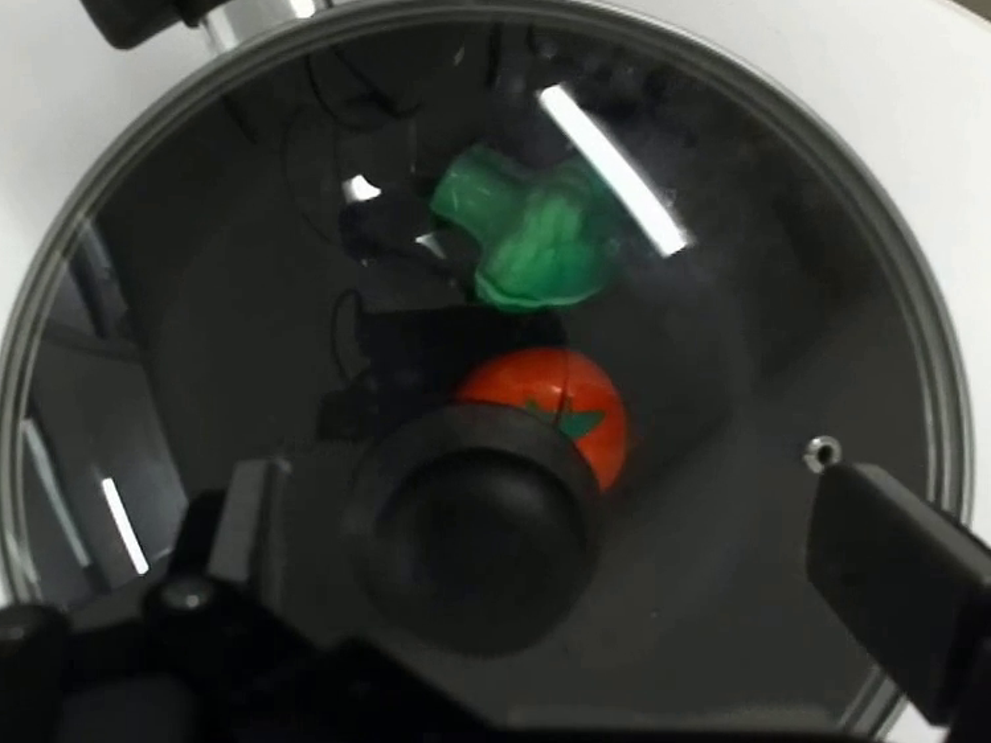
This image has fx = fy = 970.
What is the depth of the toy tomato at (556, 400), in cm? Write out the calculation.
Actual size ~ 5.7 cm
Opposite edges: (491, 360), (628, 445)
Apparent size = sqrt((628 - 491)**2 + (445 - 360)**2) = 161 px
Depth = focal length * actual size / apparent size = 970 * 5.7 / 161 = 34.3 cm
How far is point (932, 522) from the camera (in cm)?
13.6
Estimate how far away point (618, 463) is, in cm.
34.1
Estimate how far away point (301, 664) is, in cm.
9.7
